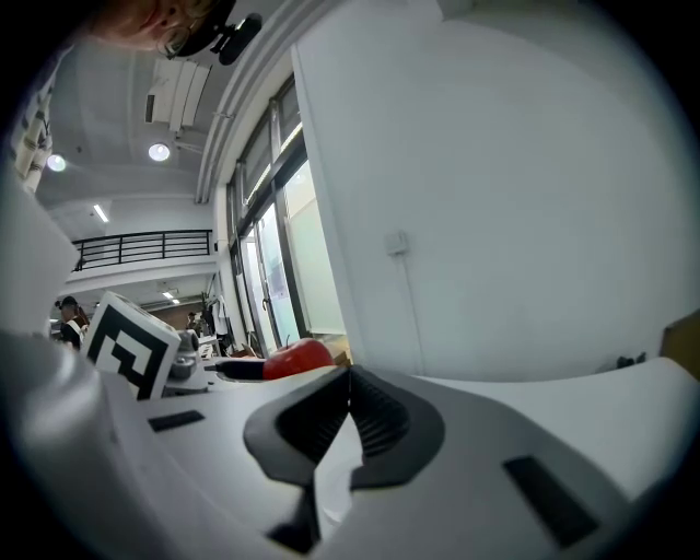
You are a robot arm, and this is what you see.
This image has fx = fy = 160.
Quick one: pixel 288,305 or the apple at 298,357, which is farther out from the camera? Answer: pixel 288,305
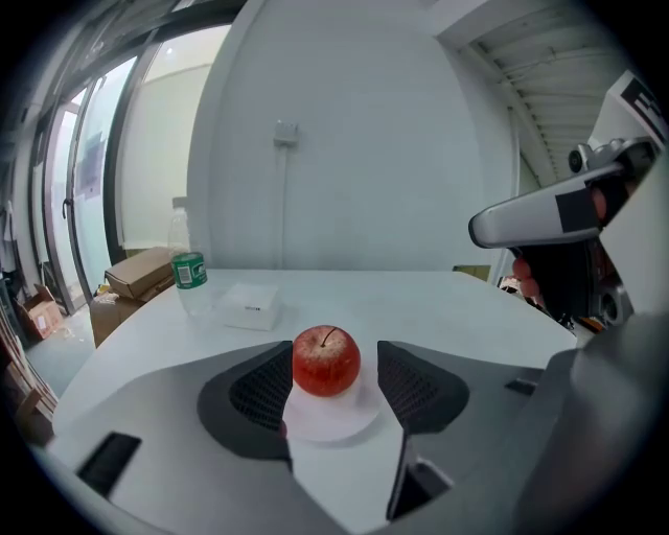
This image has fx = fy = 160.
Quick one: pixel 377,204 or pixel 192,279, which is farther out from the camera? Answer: pixel 377,204
